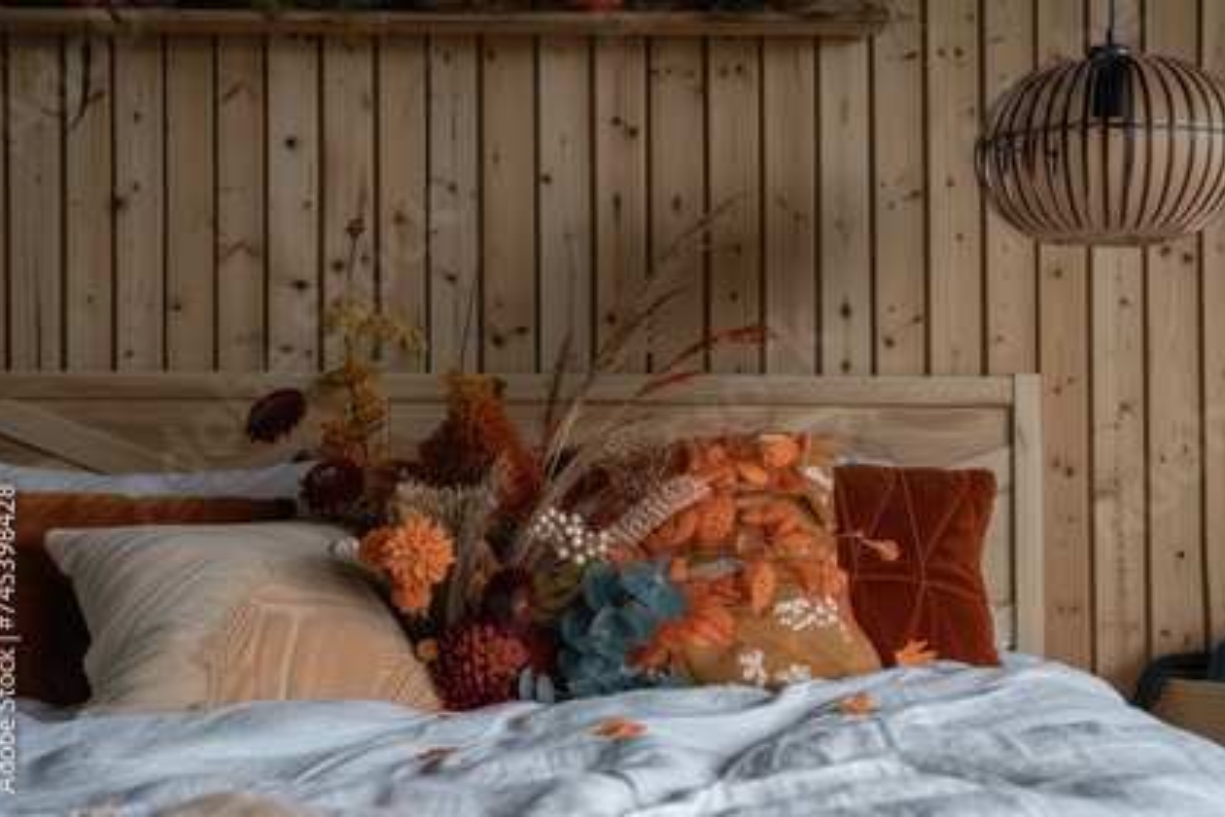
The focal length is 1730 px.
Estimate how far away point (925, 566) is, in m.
2.816
